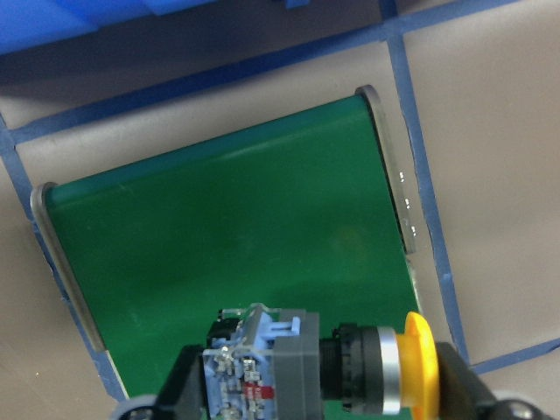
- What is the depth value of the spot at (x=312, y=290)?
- Approximately 7.7 inches.
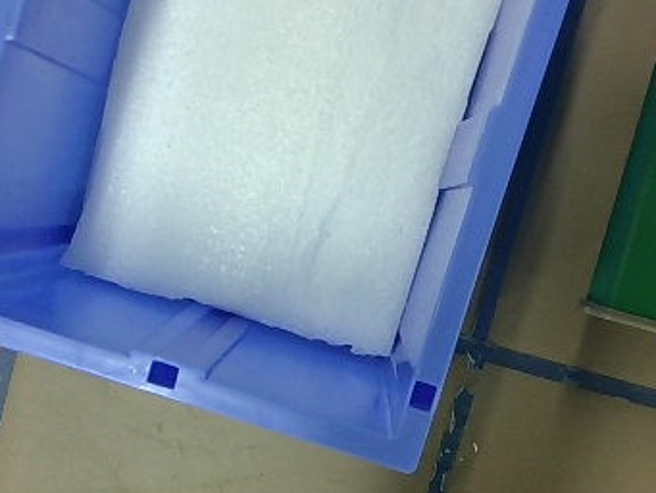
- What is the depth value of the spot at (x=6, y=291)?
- Approximately 14.5 inches.
